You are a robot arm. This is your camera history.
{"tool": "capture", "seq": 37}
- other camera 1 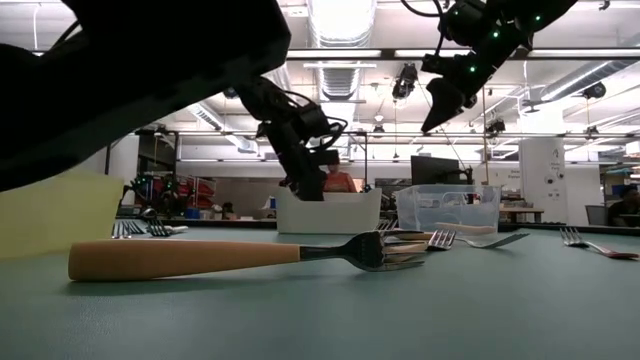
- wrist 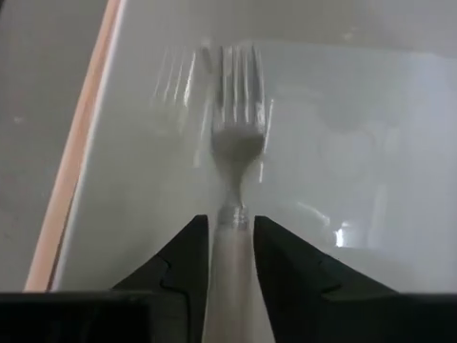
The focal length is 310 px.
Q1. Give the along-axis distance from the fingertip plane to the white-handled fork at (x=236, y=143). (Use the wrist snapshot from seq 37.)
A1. Around 0.022 m

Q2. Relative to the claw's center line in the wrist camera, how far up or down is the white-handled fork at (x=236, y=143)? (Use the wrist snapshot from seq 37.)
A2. Up 0.025 m

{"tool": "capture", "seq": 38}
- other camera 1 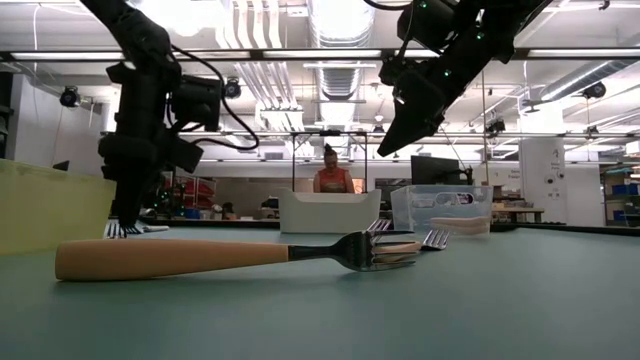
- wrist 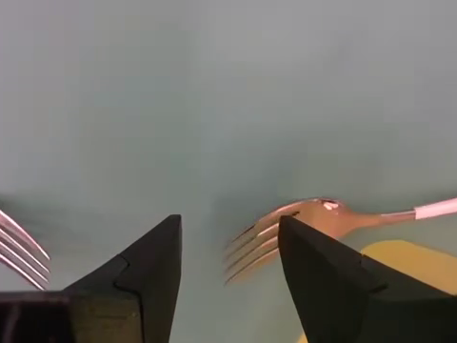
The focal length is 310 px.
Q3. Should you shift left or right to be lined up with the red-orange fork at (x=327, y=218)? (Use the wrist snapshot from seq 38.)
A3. Right

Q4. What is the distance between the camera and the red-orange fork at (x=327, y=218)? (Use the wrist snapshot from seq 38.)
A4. Around 0.121 m

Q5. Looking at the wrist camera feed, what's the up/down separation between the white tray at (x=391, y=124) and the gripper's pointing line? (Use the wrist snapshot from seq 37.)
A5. Up 0.032 m

